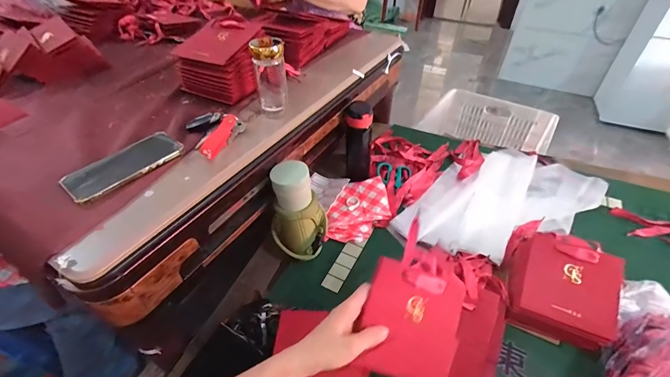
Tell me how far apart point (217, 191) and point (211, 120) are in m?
0.140

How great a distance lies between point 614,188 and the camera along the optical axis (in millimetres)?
806

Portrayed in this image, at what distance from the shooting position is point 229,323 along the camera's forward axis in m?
0.588

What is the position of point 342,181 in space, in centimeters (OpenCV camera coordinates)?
(2.0, -2.0, 85.3)

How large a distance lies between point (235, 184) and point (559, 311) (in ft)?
1.879

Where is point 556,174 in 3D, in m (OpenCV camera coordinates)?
(0.586, -0.038, 0.854)

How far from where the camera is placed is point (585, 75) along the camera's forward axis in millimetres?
2071

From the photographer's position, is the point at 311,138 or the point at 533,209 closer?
the point at 311,138

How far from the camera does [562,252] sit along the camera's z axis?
0.570 metres

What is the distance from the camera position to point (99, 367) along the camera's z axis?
81.5 cm

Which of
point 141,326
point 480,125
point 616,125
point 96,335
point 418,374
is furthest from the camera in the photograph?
point 616,125

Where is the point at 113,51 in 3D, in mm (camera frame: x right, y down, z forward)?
(-632, -390, 923)

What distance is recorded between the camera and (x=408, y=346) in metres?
0.429

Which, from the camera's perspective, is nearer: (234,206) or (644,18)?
(234,206)

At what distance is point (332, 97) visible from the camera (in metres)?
0.695

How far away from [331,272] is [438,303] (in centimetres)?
27.6

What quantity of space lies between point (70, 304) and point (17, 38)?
22.85 inches

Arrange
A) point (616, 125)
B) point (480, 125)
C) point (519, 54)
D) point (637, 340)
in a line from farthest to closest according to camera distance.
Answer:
point (519, 54), point (616, 125), point (480, 125), point (637, 340)

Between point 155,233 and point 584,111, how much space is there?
2.478m

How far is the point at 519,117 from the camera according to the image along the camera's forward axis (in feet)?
4.455

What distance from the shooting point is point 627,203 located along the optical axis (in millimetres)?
780

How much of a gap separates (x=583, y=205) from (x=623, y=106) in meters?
1.566

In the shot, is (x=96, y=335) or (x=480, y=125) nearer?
(x=96, y=335)
